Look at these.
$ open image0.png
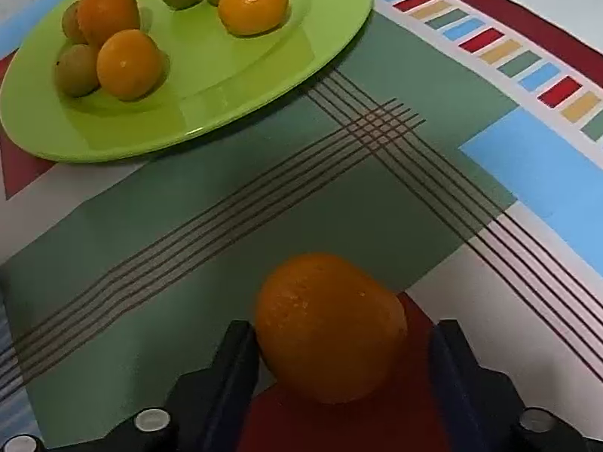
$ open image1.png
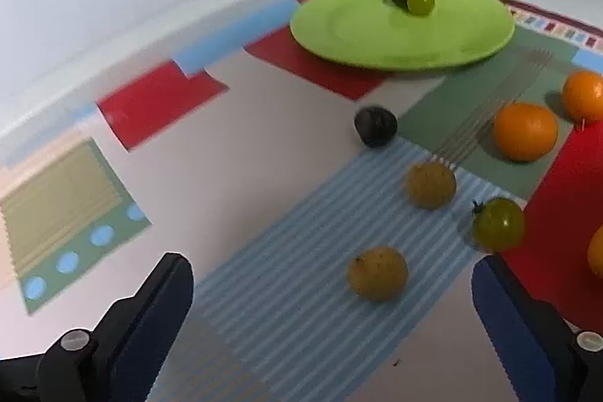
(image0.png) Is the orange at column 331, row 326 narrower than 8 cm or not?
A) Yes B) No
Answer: A
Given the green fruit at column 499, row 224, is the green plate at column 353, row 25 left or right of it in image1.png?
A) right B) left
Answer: B
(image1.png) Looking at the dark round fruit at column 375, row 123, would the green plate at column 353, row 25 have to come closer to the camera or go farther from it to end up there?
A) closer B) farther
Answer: A
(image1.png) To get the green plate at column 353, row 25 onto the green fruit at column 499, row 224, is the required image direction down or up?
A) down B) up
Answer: A
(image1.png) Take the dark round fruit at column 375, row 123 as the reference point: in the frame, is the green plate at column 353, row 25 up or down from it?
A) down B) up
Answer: B
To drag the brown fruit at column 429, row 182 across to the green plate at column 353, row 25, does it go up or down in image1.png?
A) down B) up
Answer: B
